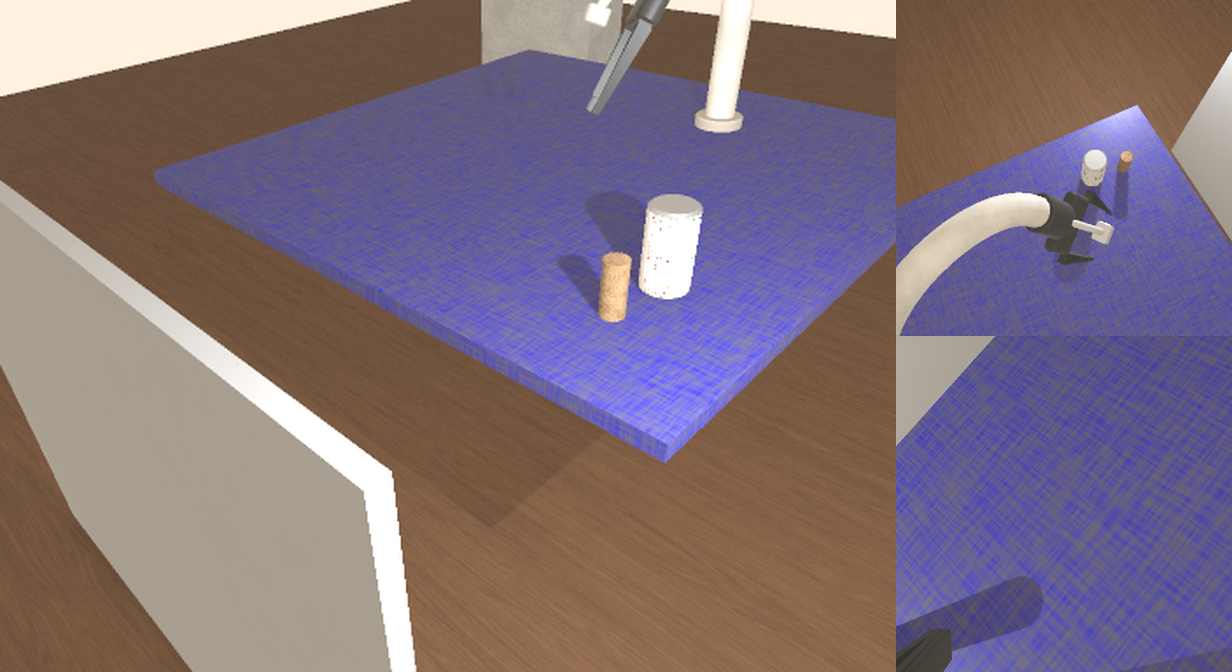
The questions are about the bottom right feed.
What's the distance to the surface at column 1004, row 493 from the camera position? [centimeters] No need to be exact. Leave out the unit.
35
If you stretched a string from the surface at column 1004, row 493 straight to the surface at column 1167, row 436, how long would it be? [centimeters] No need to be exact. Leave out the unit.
16
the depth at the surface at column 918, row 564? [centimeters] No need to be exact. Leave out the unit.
36
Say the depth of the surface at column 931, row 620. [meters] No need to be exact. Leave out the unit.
0.33
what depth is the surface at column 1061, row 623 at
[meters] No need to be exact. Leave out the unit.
0.29
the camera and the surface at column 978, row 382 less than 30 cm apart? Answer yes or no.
no
